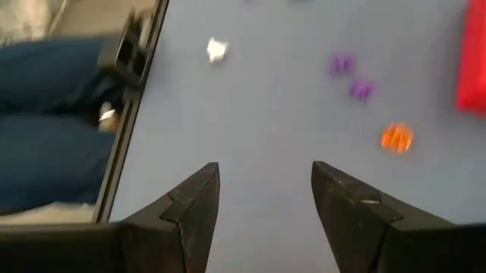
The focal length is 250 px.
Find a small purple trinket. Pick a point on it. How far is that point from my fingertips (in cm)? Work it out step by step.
Where the fingertips would meet: at (265, 177), depth ≈ 10.9 cm
Small purple trinket: at (363, 86), depth ≈ 25.2 cm
Ahead = object depth - fingertip depth = 25.2 - 10.9 = 14.3 cm
Right of the fingertips ≈ 11.4 cm
Down from the fingertips ≈ -6.8 cm
Distance = √(ahead² + right² + down²) = √(14.3² + 11.4² + (-6.8)²) = 19.5 cm
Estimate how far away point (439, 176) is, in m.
0.21
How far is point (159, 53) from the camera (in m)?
0.33
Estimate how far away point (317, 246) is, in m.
0.21
